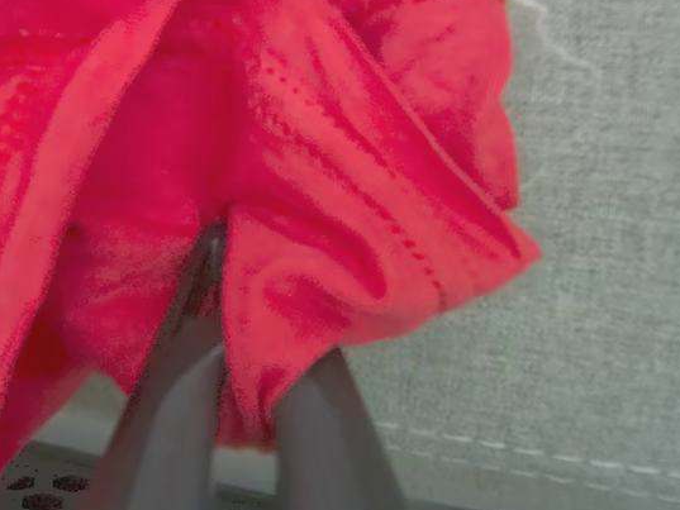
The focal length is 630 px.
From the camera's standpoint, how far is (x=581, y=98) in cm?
10.1

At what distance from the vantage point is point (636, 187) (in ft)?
0.341

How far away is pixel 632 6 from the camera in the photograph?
0.321 feet

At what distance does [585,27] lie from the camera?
0.099m

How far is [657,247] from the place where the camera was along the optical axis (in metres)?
0.107

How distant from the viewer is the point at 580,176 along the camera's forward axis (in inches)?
4.12

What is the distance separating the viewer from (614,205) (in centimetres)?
10.5

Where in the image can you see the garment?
(18, 71)
